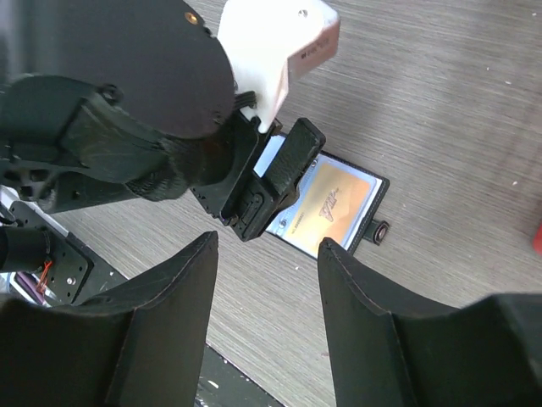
Roughly how far is the point at (268, 369) from the point at (479, 114) in the actual scene? I need it in cm. Just the number.
32.0

Which has the larger depth value, the point at (77, 93) or the point at (122, 210)?
point at (122, 210)

depth of the point at (268, 369)
I need it in cm. Just the number.
34.3

Estimate how far from the lens the point at (353, 156) is. I need it in cm. Just the number.
33.6

What's the z-distance of the point at (426, 197) from the camera? I need it in cm. Just the number.
30.6

